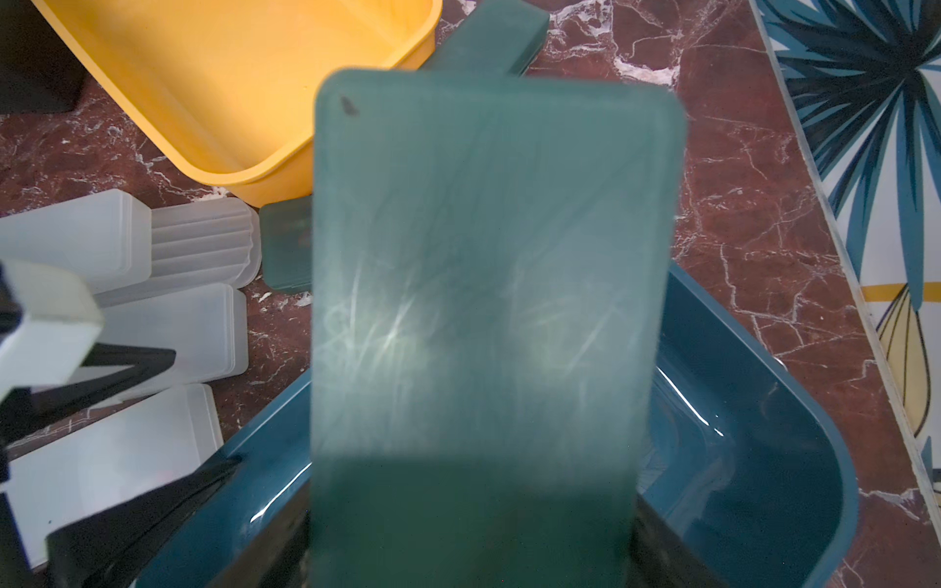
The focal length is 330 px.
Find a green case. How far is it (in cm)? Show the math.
Location: (494, 205)
Edge pixels: (312, 328), (657, 335)
Apparent size = sqrt((657 - 312)**2 + (335 - 328)**2) = 345 px
Real size ~ 6.8 cm
Distance from the camera = focal length * real size / apparent size = 330 * 6.8 / 345 = 6.5 cm
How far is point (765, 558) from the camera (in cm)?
17.7
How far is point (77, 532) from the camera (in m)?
0.125
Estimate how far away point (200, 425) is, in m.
0.244
